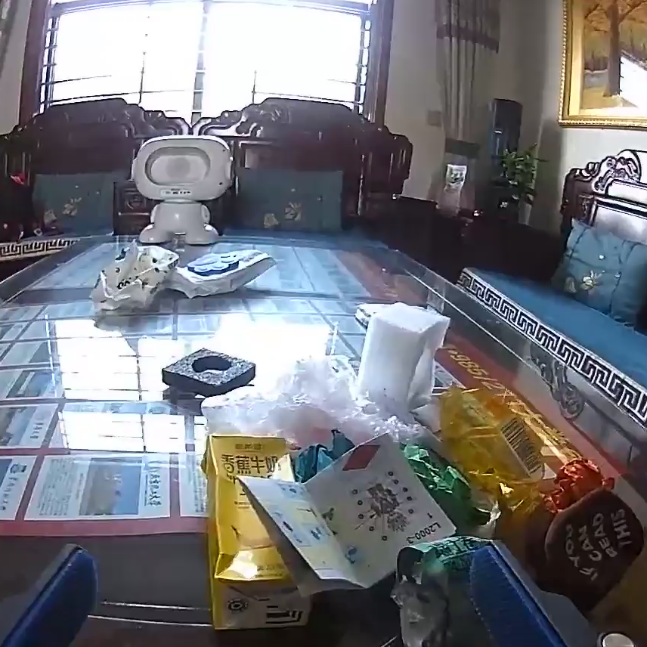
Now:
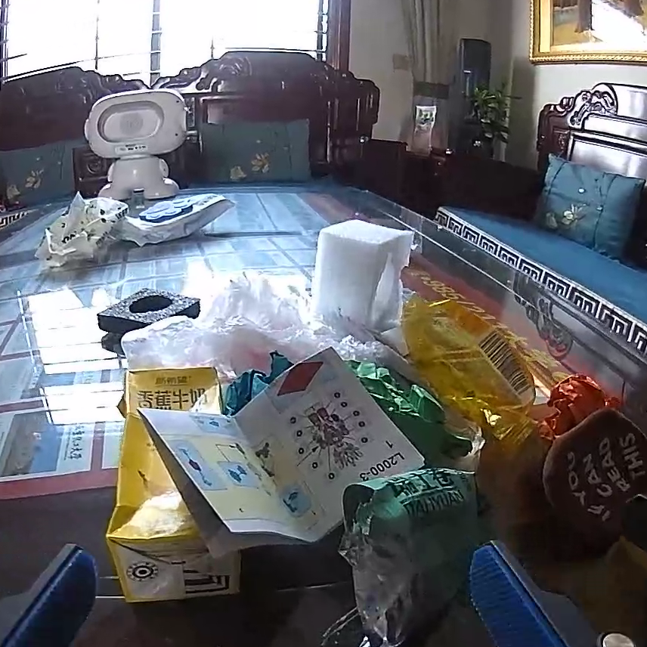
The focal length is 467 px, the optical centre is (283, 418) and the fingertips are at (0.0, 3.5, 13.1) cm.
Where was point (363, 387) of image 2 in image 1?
[410, 468]
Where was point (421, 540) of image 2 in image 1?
[453, 591]
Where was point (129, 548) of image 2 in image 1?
[231, 587]
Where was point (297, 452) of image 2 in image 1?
[357, 517]
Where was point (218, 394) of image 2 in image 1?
[289, 463]
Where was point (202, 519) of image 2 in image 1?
[294, 568]
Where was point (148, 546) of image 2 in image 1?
[246, 586]
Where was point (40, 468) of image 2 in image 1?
[123, 511]
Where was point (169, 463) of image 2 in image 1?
[269, 524]
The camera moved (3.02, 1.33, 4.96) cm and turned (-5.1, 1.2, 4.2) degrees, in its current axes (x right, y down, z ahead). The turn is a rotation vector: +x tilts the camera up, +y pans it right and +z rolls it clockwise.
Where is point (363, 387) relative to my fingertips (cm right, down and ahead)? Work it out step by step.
Match in image 1: (410, 468)
Lens distortion: too large to triangulate
Estimated depth: about 19.7 cm
Right of the camera = (x - centre x) * depth / focal length = (363 - 283) * 19.7 / 467 = 3.4 cm
Down from the camera = (y - centre y) * depth / focal length = (387 - 418) * 19.7 / 467 = -1.3 cm
From the fingertips = (right, down, depth) - fingertips = (3.4, -1.3, 19.7) - (0.0, 3.5, 13.1) = (3.4, -4.8, 6.6) cm
Would the fingertips close on that exact spot? no
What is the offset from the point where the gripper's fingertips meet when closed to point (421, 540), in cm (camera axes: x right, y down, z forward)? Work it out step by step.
Match in image 1: (453, 591)
Lens distortion: too large to triangulate
Estimated depth: about 13.9 cm
Right of the camera: about 4.3 cm
Down from the camera: about 3.8 cm
From the fingertips = (right, down, depth) - fingertips = (4.3, 3.8, 13.9) - (0.0, 3.5, 13.1) = (4.3, 0.3, 0.8) cm
Would the fingertips close on that exact spot? maybe
